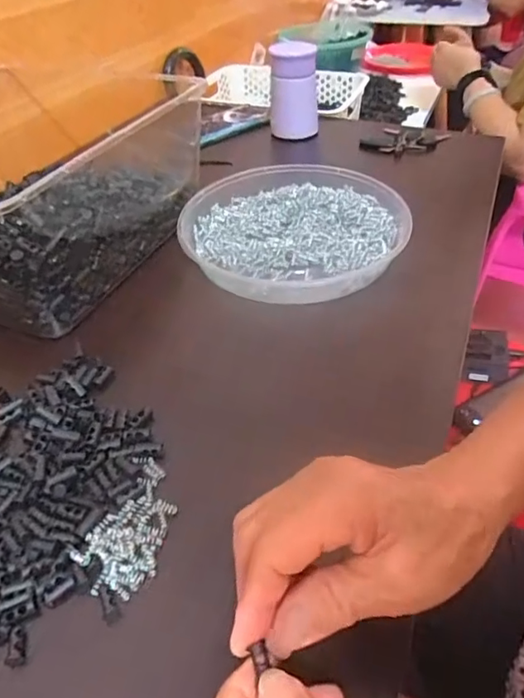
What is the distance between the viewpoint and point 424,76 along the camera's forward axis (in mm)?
1263

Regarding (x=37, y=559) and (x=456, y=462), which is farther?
(x=37, y=559)

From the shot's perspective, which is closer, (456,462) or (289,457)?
(456,462)

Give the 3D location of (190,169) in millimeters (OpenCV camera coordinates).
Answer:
(-97, -250, 701)

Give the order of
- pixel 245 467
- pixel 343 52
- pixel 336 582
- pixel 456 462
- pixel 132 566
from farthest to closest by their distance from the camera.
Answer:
pixel 343 52
pixel 245 467
pixel 132 566
pixel 456 462
pixel 336 582

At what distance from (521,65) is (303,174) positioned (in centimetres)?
66.6

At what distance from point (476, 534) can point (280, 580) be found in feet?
0.28

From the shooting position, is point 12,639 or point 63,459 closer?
point 12,639

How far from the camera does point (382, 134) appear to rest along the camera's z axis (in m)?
0.74

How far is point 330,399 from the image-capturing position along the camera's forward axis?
1.708 ft

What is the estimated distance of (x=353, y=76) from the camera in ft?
3.07

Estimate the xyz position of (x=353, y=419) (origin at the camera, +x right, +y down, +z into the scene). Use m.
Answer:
(0.091, 0.067, 0.521)

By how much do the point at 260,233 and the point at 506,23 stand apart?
1.56 m

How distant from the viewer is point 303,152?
2.512 ft

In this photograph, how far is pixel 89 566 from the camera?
0.32m

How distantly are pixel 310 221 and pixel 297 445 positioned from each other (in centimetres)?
24.0

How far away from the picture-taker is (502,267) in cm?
101.5

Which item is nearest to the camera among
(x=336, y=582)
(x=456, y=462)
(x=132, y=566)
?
(x=336, y=582)

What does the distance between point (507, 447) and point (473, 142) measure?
605mm

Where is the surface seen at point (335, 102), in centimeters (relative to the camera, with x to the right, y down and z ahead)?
(15.0, -49.9, 99.7)

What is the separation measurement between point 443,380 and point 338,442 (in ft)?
0.39

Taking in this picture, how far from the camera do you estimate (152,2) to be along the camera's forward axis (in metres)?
1.22

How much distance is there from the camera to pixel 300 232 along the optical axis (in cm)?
55.1
